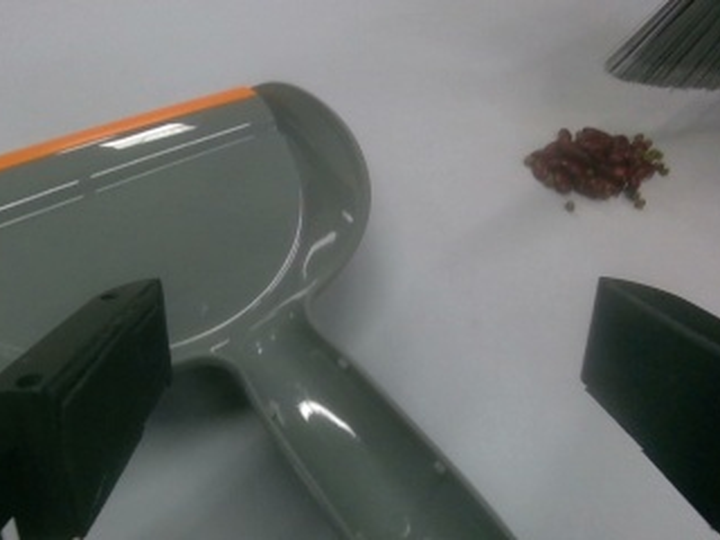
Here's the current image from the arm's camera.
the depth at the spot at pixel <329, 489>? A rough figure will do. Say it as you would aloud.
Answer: fourteen centimetres
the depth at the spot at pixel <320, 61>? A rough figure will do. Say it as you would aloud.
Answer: twenty-nine centimetres
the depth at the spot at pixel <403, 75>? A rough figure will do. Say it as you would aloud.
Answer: twenty-nine centimetres
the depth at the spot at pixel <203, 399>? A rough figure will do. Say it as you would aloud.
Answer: fifteen centimetres
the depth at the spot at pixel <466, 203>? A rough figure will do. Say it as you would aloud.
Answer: twenty-three centimetres
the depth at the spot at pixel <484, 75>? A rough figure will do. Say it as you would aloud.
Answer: thirty-one centimetres
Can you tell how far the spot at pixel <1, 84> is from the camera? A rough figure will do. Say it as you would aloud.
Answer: twenty-three centimetres
